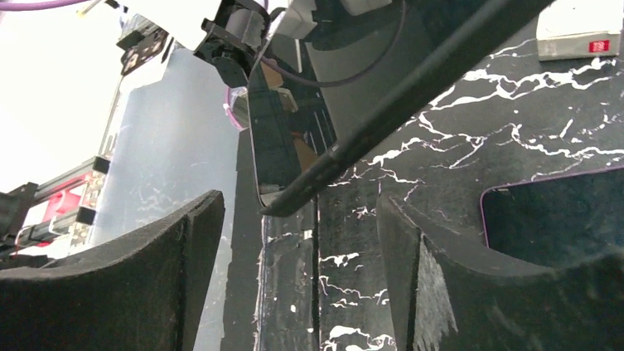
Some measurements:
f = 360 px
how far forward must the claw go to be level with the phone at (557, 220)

4.5 cm from the fingertips.

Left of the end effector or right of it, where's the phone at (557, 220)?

From what I can see, right.

